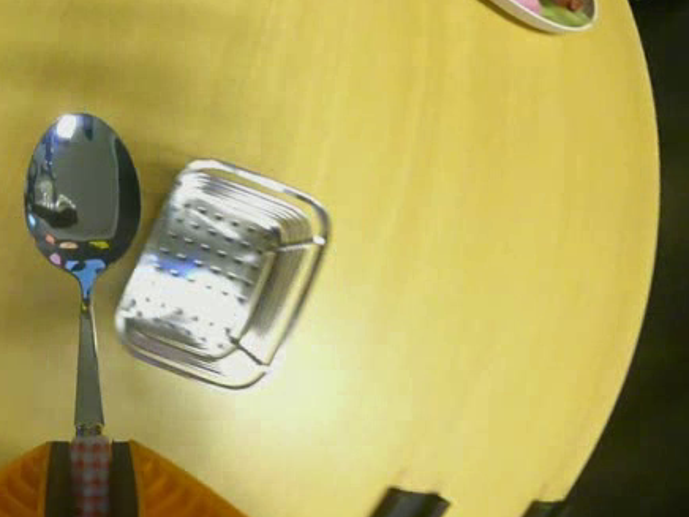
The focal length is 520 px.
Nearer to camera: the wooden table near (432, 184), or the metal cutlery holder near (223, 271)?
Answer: metal cutlery holder
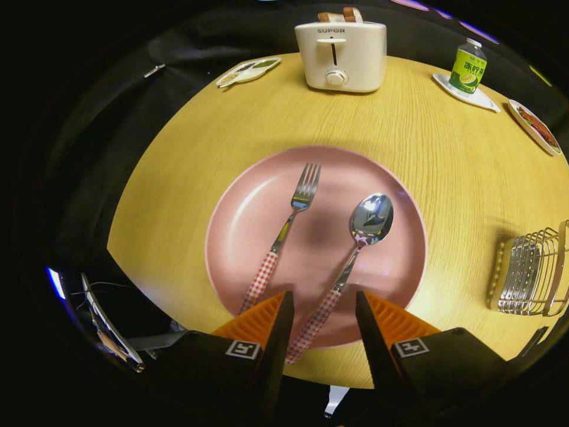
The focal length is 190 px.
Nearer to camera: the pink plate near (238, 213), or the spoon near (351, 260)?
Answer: spoon
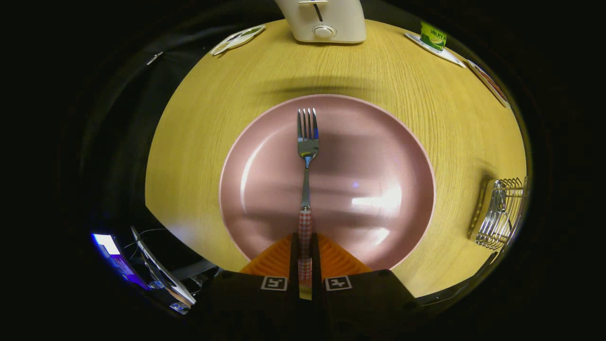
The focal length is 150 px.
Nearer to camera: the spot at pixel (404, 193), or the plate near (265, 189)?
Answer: spot at pixel (404, 193)
